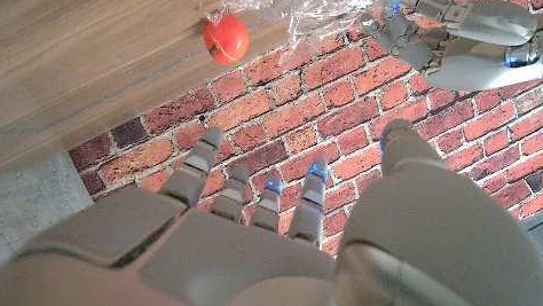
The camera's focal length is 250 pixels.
1. What's the depth of the spot at (118, 91) in this frame?
About 45.0 centimeters
2. depth from camera for the spot at (479, 34)
About 22.0 centimeters
3. Next: the spot at (456, 108) or the bare ball seen at (223, 36), which is closer to the camera?
The bare ball seen at (223, 36)
4. How much distance separates the camera from the spot at (250, 138)?
About 73.2 centimeters
